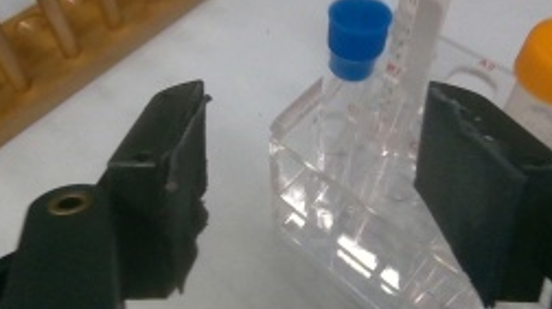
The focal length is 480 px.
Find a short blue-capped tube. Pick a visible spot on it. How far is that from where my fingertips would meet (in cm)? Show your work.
Where the fingertips would meet: pixel (304, 121), depth ≈ 11.2 cm
Short blue-capped tube: pixel (355, 51), depth ≈ 12.3 cm
Forward = object depth - fingertip depth = 12.3 - 11.2 = 1.1 cm
Right of the fingertips ≈ 1.4 cm
Down from the fingertips ≈ -1.7 cm
Distance = √(forward² + right² + down²) = √(1.1² + 1.4² + (-1.7)²) = 2.5 cm
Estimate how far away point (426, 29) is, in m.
0.162
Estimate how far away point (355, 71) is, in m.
0.129
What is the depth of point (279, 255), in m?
0.201
